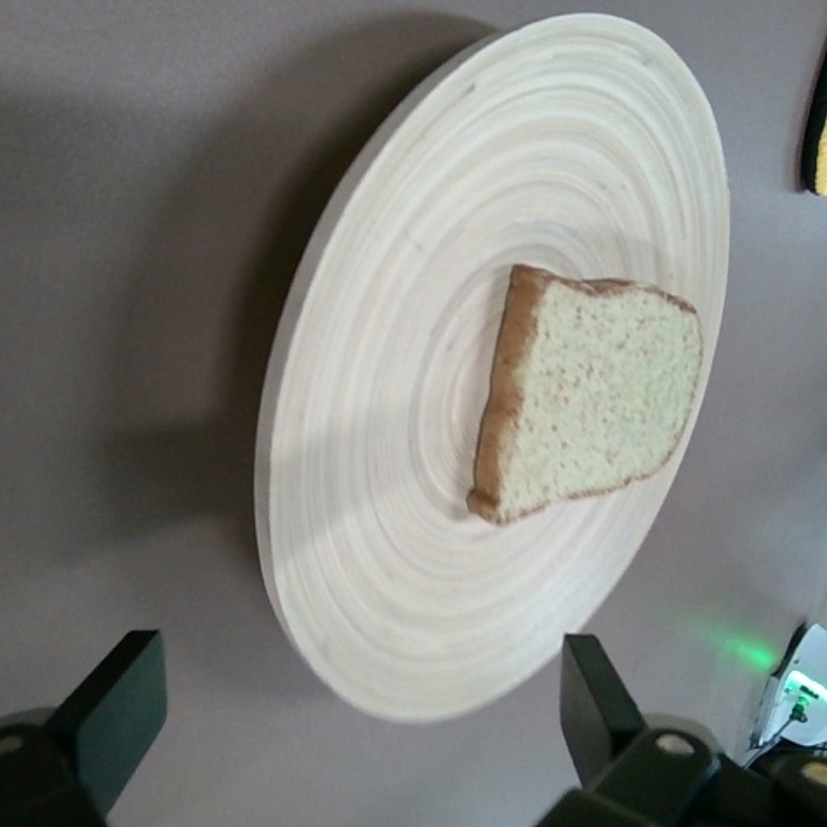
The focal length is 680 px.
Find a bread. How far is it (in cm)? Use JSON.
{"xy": [600, 395], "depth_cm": 33.3}
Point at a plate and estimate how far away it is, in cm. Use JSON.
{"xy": [400, 515], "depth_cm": 28.1}
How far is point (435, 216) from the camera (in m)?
0.235
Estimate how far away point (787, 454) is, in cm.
73.0
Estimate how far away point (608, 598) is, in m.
0.513
